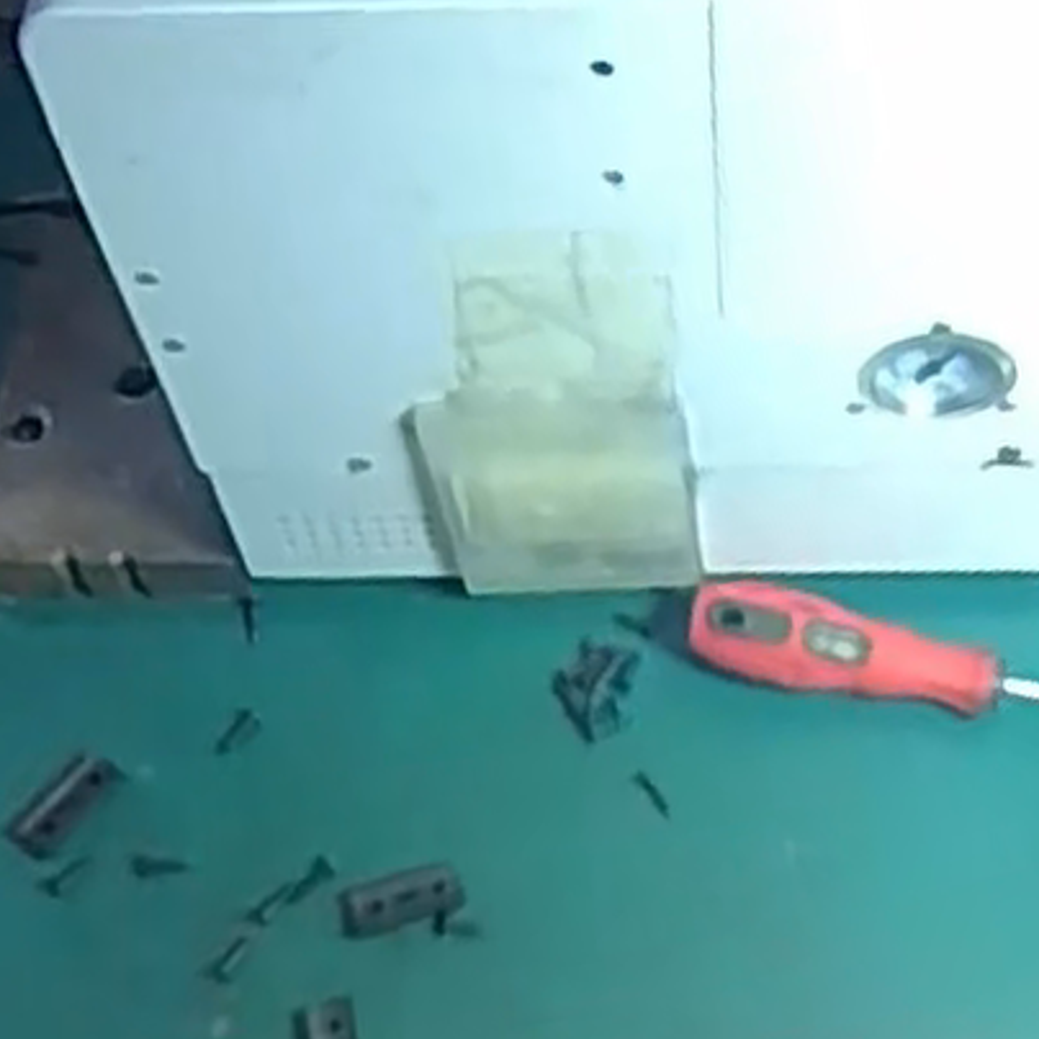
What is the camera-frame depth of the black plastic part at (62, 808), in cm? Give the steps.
Edges: (103, 757), (19, 852)
Physical size parallel to the image plane ≈ 4.2 cm
Apparent size = √((103 − 19)² + (852 − 757)²) = 127 px
Focal length ≈ 1870 px
Distance = focal length × physical size ÷ apparent size = 1870 × 4.2 ÷ 127 = 61.8 cm
